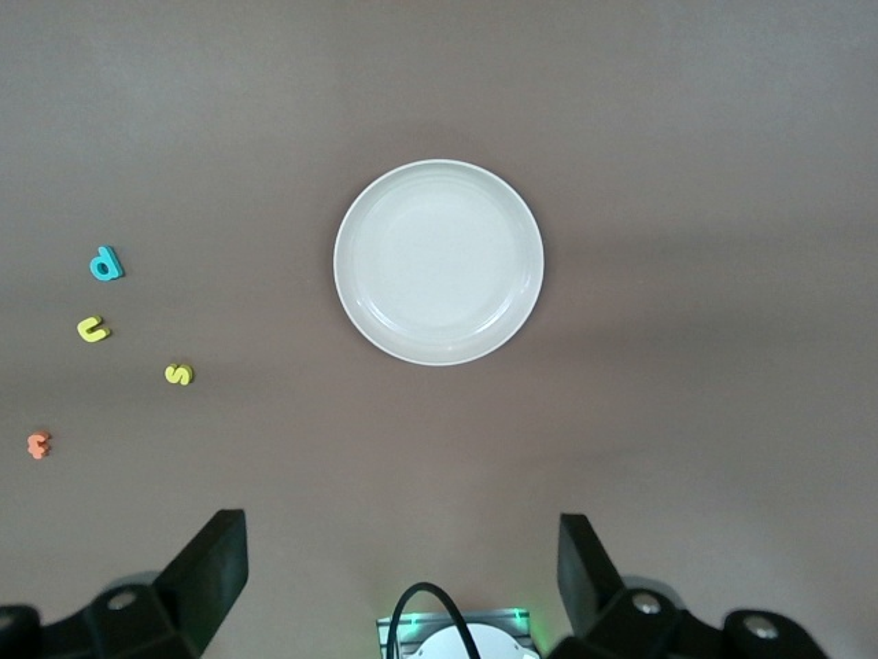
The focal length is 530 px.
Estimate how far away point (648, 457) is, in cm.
60.3
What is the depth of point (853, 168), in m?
0.50
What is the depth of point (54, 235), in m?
0.51
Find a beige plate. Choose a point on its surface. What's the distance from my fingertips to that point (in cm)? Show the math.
Where the fingertips would meet: pixel (407, 525), depth ≈ 16.4 cm
Beige plate: pixel (439, 261), depth ≈ 52.0 cm
Ahead = object depth − fingertip depth = 52.0 − 16.4 = 35.6 cm
Right of the fingertips ≈ 0.8 cm
Down from the fingertips ≈ -12.8 cm
Total distance = √(ahead² + right² + down²) = √(35.6² + 0.8² + (-12.8)²) = 37.8 cm
